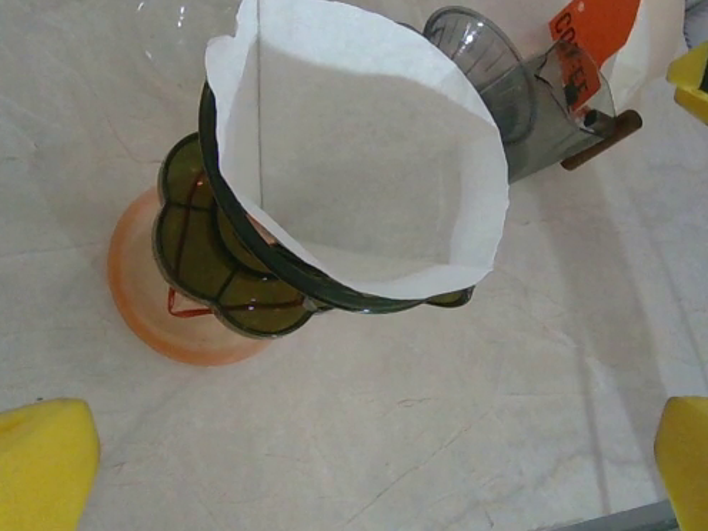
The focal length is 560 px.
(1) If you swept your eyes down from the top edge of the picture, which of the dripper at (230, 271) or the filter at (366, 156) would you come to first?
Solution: The filter.
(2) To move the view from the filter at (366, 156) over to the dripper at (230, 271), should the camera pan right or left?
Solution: Left.
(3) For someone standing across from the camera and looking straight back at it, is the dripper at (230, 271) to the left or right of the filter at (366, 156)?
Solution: Right.
